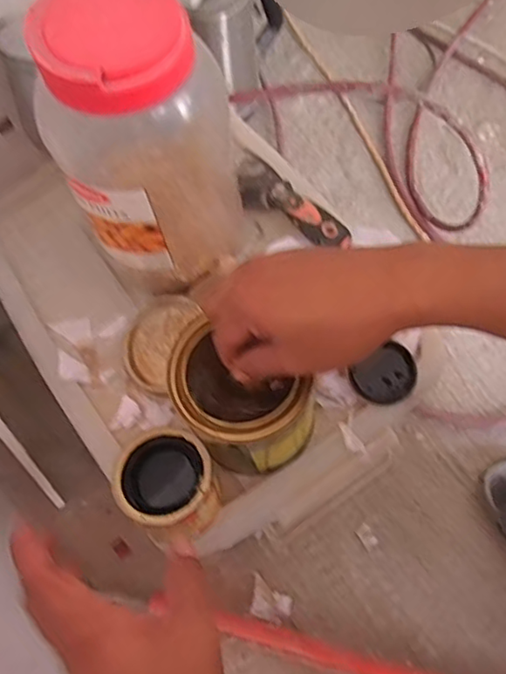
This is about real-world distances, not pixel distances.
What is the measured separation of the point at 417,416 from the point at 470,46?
0.748 meters

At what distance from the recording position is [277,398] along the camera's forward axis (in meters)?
0.436

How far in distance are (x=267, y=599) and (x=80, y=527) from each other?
25.2cm

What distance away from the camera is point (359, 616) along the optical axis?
2.284 feet

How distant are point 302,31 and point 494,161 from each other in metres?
0.443

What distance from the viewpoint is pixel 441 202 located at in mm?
947

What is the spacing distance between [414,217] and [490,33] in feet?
1.559

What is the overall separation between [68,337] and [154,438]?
0.614ft

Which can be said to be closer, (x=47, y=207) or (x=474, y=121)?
(x=47, y=207)

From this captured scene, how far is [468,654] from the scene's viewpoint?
667mm

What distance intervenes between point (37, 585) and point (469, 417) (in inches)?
24.95

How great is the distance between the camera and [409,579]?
0.710 m

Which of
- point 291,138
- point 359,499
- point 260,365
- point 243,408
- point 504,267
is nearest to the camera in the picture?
point 504,267

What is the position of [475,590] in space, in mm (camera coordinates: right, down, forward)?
(270, 309, 698)

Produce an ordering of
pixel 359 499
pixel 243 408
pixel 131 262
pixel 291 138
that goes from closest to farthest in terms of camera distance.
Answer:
pixel 243 408, pixel 131 262, pixel 359 499, pixel 291 138

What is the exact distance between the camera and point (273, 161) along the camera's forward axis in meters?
0.650

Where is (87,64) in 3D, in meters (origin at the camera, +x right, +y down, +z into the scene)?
(-0.106, -0.174, 0.378)

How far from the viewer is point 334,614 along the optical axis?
69.8 cm

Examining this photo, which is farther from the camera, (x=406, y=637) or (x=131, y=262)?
(x=406, y=637)

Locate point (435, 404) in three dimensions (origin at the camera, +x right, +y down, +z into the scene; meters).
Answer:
(0.257, 0.094, 0.810)

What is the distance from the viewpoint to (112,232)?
0.505m

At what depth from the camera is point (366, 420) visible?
516mm
